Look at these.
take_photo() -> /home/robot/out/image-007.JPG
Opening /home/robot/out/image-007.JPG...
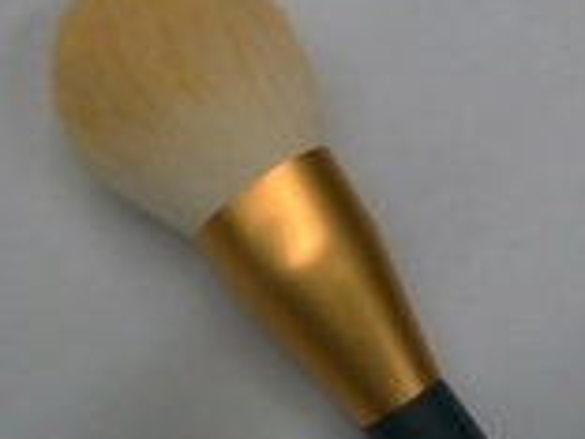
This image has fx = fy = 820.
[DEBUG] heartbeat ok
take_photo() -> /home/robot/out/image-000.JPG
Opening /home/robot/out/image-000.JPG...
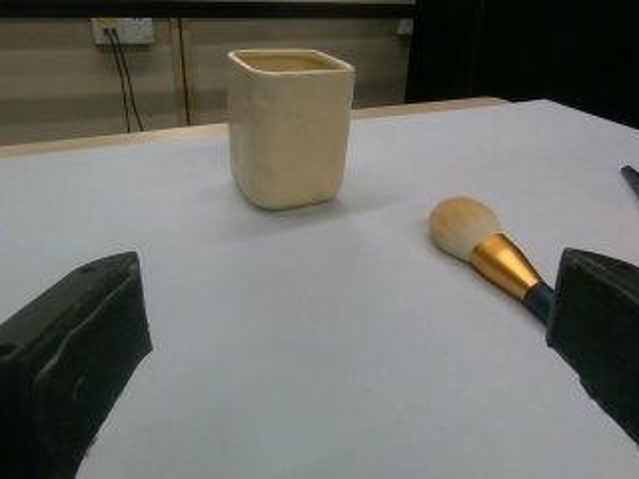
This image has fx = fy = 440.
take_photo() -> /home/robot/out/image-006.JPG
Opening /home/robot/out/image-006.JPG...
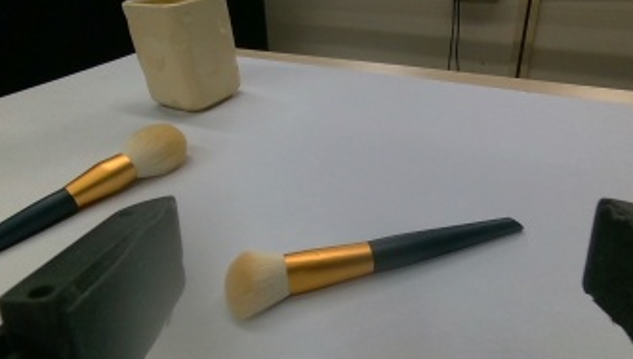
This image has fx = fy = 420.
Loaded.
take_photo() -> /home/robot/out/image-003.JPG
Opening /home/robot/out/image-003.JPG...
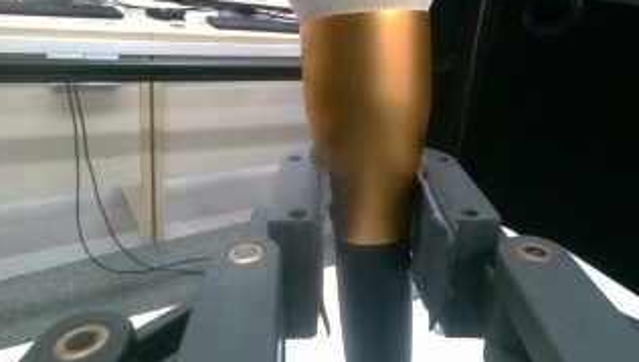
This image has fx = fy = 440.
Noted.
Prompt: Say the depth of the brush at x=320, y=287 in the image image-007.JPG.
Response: About 14.1cm from the camera.

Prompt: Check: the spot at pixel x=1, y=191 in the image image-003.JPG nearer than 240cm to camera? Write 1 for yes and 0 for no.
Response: 1

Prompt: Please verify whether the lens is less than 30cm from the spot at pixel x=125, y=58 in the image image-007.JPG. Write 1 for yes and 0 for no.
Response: 1

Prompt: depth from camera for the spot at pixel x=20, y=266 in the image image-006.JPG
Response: 26.2cm.

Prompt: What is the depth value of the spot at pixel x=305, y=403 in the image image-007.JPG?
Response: Somewhere near 15.3cm.

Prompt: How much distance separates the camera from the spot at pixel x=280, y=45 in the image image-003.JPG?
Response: Looks like 130.0cm.

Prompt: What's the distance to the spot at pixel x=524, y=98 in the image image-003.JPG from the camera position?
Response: I'd estimate 138.2cm.

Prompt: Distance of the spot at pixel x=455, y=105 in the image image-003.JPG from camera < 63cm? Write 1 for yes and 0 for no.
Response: 0

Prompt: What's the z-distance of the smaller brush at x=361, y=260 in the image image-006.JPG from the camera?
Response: About 21.9cm from the camera.

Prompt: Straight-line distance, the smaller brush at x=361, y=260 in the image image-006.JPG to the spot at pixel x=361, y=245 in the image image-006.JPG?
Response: Somewhere around 0.9cm.

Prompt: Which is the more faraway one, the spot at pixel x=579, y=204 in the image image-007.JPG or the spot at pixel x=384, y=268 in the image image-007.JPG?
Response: The farther one is the spot at pixel x=579, y=204 in the image image-007.JPG.

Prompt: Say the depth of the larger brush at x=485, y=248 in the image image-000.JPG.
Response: I'd estimate 29.2cm.

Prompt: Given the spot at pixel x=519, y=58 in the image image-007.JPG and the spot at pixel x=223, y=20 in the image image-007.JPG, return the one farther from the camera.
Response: It's the spot at pixel x=519, y=58 in the image image-007.JPG.

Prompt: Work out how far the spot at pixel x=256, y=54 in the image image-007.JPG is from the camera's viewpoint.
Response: Depth: 14.5cm.

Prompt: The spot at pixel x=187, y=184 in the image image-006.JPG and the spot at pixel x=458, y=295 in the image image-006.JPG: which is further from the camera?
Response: The more distant is the spot at pixel x=187, y=184 in the image image-006.JPG.

